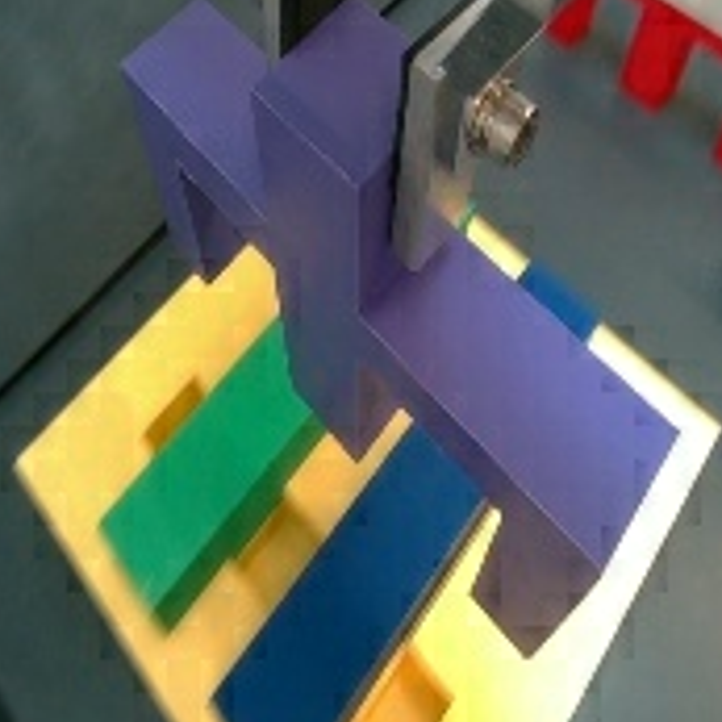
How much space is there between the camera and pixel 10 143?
35.3cm

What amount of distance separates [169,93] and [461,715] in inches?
7.91

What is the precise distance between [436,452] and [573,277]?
0.585 ft

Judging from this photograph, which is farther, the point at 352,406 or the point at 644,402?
the point at 352,406

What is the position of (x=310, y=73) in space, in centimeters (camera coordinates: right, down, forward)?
(-1.0, -4.4, 13.1)

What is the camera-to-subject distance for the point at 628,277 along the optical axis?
404mm

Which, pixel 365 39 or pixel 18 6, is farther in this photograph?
pixel 18 6

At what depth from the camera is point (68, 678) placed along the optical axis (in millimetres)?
312

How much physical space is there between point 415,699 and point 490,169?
0.856ft

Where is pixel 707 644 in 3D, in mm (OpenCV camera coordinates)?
(162, 100, 323)

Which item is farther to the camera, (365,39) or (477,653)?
(477,653)

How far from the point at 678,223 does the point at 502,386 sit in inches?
13.04

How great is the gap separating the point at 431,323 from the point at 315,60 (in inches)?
1.99

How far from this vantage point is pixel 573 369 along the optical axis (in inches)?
5.73

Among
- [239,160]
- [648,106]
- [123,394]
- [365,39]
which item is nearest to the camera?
[365,39]

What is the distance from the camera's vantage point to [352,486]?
0.962 feet

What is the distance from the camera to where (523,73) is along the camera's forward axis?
0.47 m

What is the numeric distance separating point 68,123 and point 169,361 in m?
0.14

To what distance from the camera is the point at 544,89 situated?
46.6 centimetres

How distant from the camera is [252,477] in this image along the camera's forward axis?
26.7 cm

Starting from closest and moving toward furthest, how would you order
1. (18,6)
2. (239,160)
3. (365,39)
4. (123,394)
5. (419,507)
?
(365,39) < (239,160) < (419,507) < (123,394) < (18,6)

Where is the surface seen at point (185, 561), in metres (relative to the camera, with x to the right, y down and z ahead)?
(-0.068, 0.058, 0.252)

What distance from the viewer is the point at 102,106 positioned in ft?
1.25
